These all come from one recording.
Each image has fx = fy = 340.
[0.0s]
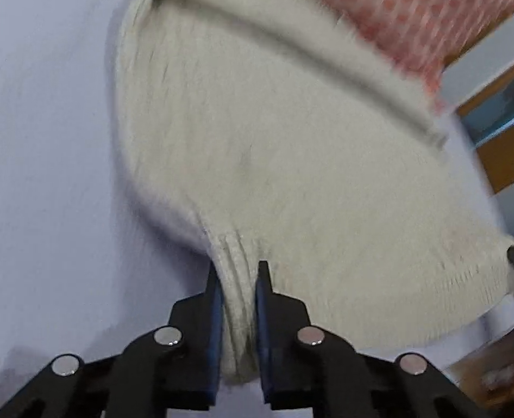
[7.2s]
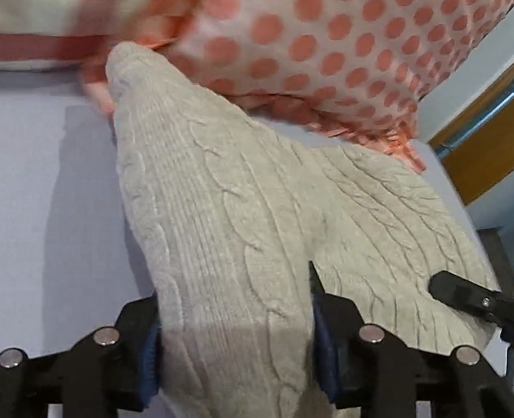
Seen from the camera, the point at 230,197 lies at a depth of 0.110 meters.
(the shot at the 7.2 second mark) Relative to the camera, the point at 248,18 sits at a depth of 0.231 meters.
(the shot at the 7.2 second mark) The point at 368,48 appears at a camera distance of 0.302 meters.
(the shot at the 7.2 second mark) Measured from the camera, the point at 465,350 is 0.072 meters away.
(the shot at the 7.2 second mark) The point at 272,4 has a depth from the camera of 0.228 meters.
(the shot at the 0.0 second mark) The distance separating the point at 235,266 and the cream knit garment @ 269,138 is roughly 0.134 meters.
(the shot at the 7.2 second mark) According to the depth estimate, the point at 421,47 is 0.332 meters from the camera.
